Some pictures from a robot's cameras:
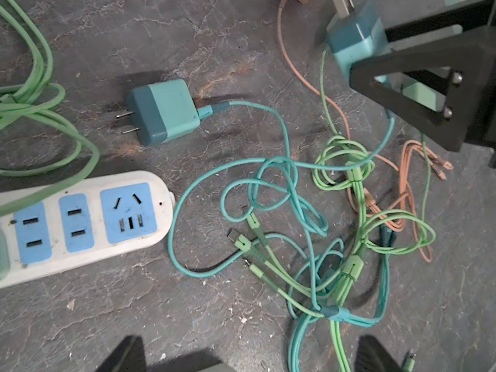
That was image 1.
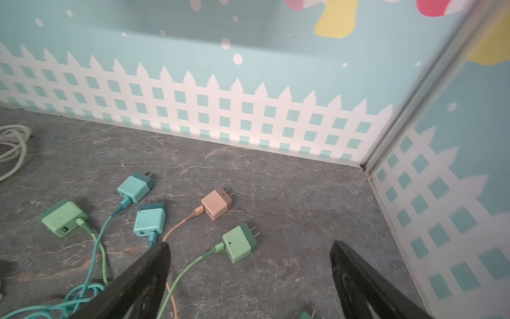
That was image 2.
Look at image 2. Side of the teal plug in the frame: left.
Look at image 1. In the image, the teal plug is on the left.
